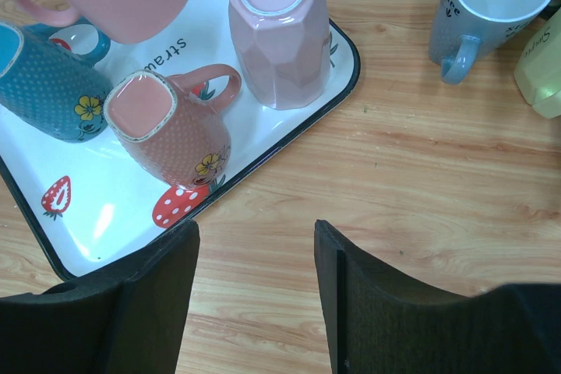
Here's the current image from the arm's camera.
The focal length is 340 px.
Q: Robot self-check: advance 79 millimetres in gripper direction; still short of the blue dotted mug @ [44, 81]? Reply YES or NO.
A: YES.
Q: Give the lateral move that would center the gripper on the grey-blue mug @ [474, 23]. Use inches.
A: 6.1 inches right.
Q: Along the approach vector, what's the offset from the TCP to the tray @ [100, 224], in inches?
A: ~4.0 inches.
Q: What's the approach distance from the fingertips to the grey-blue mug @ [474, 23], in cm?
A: ~16.3 centimetres.
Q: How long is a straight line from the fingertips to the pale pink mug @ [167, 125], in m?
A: ~0.118 metres.
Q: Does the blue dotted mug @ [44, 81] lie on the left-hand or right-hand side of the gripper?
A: Left.
